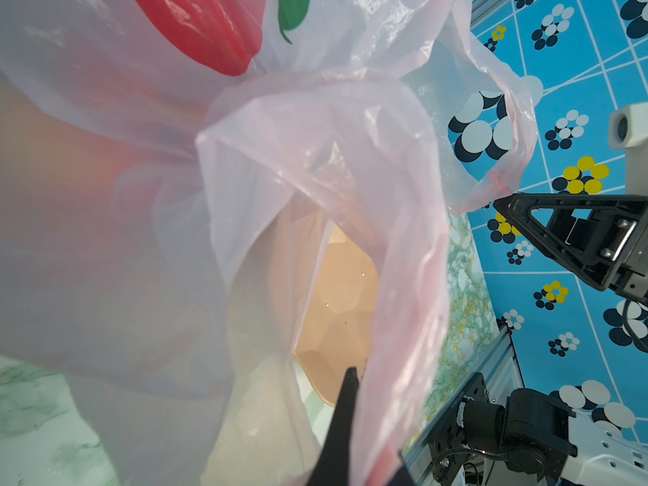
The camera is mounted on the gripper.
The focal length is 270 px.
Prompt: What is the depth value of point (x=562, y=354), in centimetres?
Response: 57.6 cm.

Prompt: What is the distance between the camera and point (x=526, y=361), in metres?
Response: 0.636 m.

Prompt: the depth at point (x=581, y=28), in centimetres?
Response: 46.8 cm.

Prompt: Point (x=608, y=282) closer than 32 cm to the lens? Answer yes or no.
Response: Yes.

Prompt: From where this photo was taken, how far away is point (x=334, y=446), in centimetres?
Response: 6.5 cm.

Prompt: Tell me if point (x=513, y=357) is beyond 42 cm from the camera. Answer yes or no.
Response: Yes.

